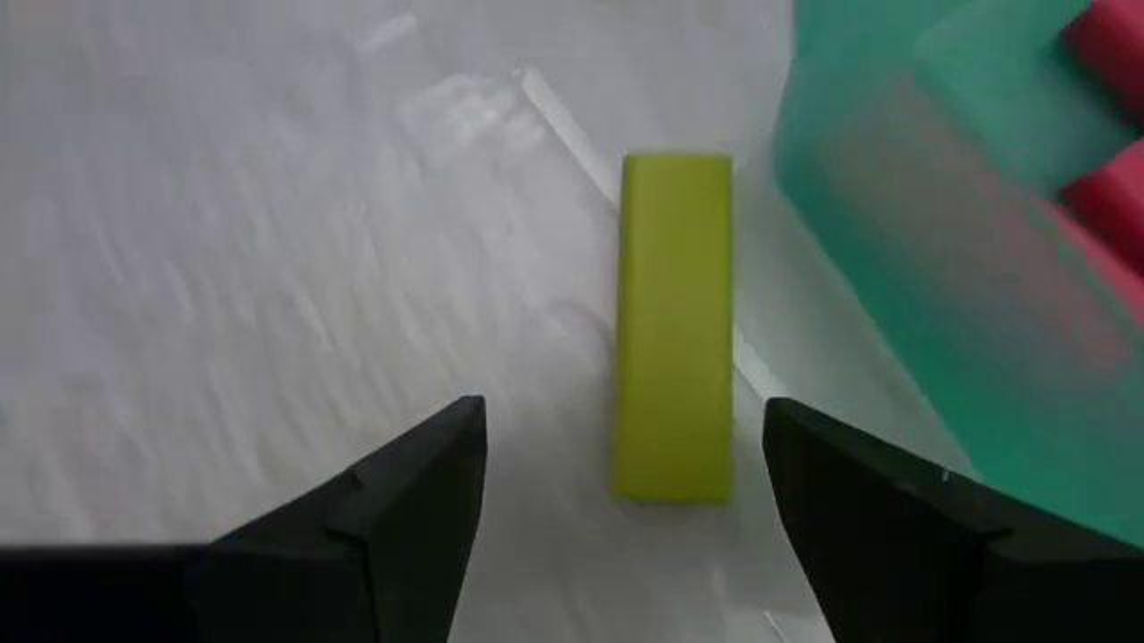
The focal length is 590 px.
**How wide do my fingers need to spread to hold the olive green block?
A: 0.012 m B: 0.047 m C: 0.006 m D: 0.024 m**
D

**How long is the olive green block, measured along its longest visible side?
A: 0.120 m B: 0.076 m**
B

